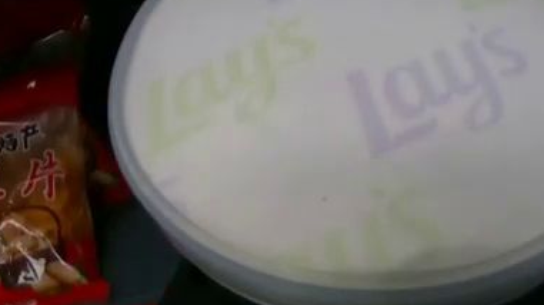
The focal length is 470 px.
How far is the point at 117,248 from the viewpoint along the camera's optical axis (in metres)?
0.47

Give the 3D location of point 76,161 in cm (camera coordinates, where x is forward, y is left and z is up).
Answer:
(48.9, 19.6, -1.0)

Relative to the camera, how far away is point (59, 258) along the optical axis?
42.2cm

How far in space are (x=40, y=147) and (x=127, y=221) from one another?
0.367ft

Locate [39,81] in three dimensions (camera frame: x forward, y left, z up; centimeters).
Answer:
(52.4, 24.7, 7.6)

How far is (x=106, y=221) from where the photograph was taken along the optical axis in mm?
516

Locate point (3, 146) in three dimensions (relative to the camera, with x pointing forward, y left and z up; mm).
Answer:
(490, 266, 6)

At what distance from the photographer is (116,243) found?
47.7 centimetres

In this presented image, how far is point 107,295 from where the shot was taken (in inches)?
16.21

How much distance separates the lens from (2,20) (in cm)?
57.1

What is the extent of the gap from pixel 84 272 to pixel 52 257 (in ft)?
0.10

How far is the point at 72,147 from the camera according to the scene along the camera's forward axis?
1.618ft

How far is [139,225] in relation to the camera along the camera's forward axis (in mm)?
493

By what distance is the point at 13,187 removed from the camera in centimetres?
45.7
